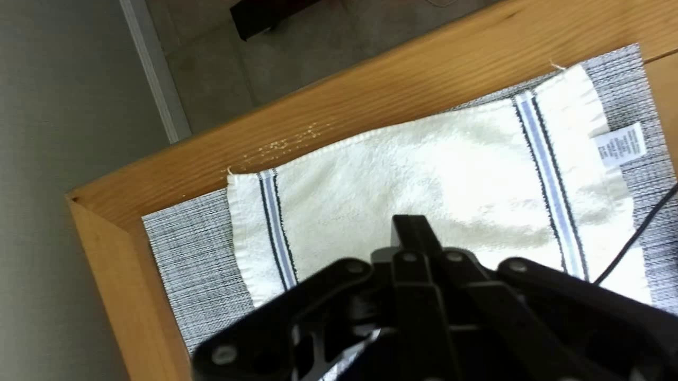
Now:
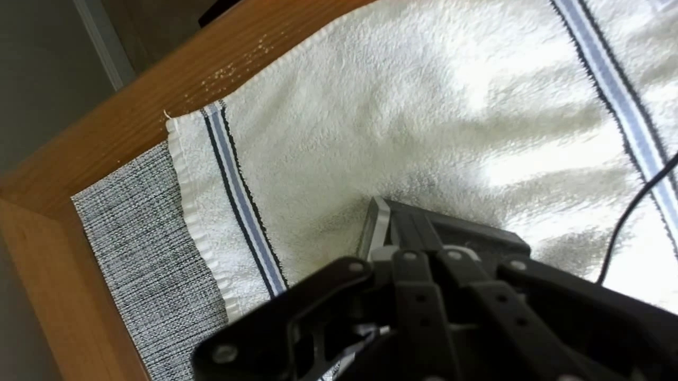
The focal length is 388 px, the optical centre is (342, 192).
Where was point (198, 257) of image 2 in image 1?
[240, 280]
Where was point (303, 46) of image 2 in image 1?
[344, 143]
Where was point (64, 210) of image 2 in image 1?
[134, 224]
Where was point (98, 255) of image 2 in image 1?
[160, 265]
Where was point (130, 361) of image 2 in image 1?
[177, 346]
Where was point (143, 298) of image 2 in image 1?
[193, 302]
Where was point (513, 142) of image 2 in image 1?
[486, 244]
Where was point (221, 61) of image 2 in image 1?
[277, 136]
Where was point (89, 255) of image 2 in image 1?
[152, 263]
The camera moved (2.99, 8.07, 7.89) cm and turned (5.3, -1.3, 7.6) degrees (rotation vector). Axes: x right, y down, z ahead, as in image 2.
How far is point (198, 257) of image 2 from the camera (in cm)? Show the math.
Match in image 1: (240, 280)
Lens distortion: small
Corrected for the turn = (240, 280) rotated by (-5.3, 1.3, -7.6) degrees = (262, 331)
Disparity in y = 331 - 257 = 74 px
Pixels from centre = 331 - 192 = 139 px
Depth = (focal length * move down - pixels from centre * move ahead) / disparity = (388 * 8.07 - 139 * 7.89) / 74 = (3131.16 - 1096.71) / 74 = 2034.45 / 74 = 27.5 cm
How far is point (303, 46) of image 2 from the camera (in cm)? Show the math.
Match in image 1: (344, 143)
Lens distortion: small
Corrected for the turn = (344, 143) rotated by (-5.3, 1.3, -7.6) degrees = (349, 179)
Disparity in y = 179 - 46 = 133 px
Pixels from centre = 179 - 192 = -13 px
Depth = (focal length * move down - pixels from centre * move ahead) / disparity = (388 * 8.07 - (-13) * 7.89) / 133 = (3131.16 - (-102.57)) / 133 = 3233.73 / 133 = 24.3 cm
